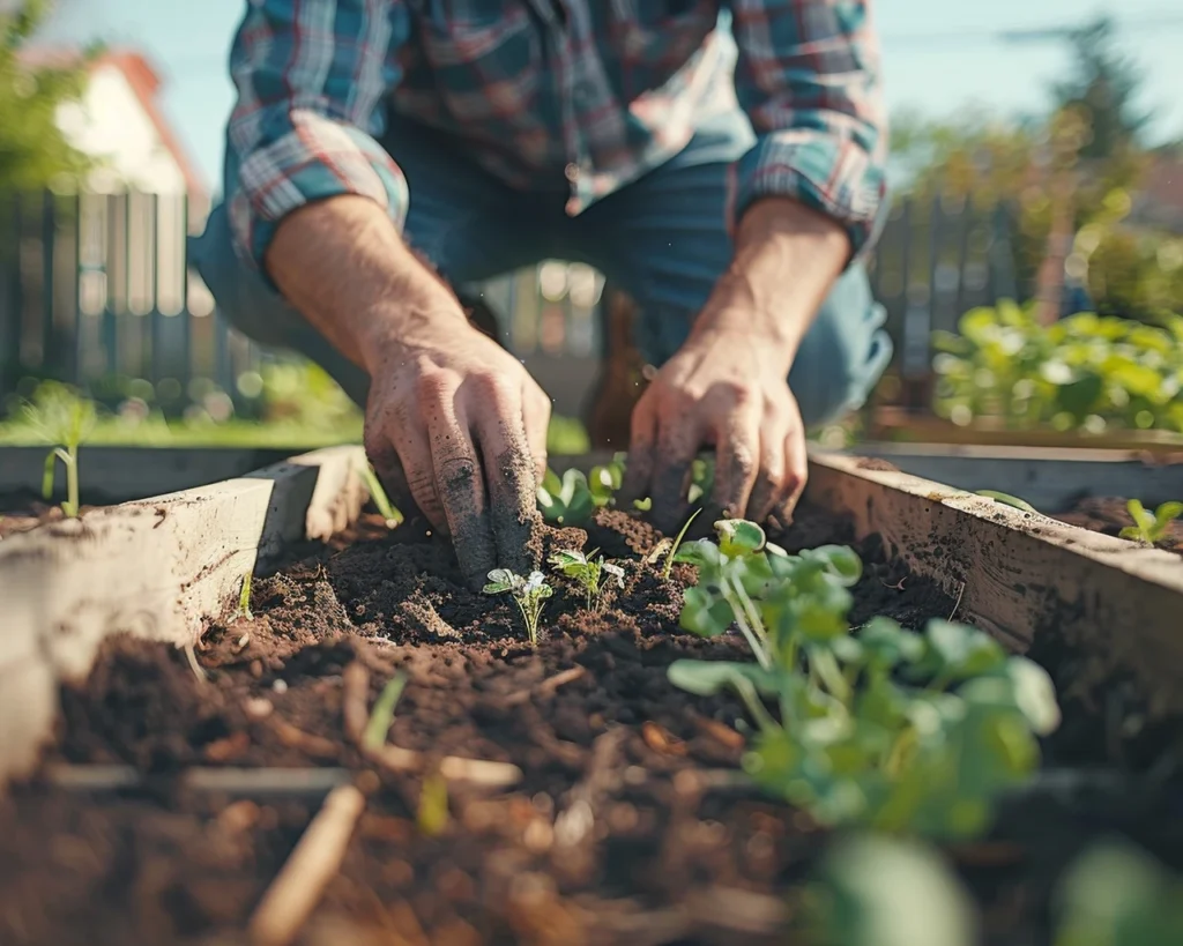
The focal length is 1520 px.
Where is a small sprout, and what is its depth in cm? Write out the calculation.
Pixel: (62, 436)
Edge pixels: (57, 385), (68, 516)
Apparent span = sqrt((68 - 57)**2 + (516 - 385)**2) = 131 px
Physical span ~ 8.4 cm
Depth = focal length * physical span / apparent span = 1520 * 8.4 / 131 = 97.5 cm
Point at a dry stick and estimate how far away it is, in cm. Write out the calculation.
Pixel: (407, 754)
Edge pixels: (341, 702), (515, 783)
Apparent span = sqrt((515 - 341)**2 + (783 - 702)**2) = 192 px
Physical span ~ 7.5 cm
Depth = focal length * physical span / apparent span = 1520 * 7.5 / 192 = 59.4 cm
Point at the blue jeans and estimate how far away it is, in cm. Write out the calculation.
Pixel: (607, 239)
Edge pixels: (209, 225), (868, 287)
Apparent span = sqrt((868 - 209)**2 + (287 - 225)**2) = 662 px
Physical span ~ 57.1 cm
Depth = focal length * physical span / apparent span = 1520 * 57.1 / 662 = 131.1 cm
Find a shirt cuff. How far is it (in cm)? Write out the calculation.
Pixel: (310, 180)
Edge pixels: (230, 208), (386, 151)
Apparent span = sqrt((386 - 230)**2 + (208 - 151)**2) = 166 px
Physical span ~ 10.6 cm
Depth = focal length * physical span / apparent span = 1520 * 10.6 / 166 = 97.1 cm
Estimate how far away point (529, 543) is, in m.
0.806
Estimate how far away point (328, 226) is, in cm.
94.0
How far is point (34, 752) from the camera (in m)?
0.595
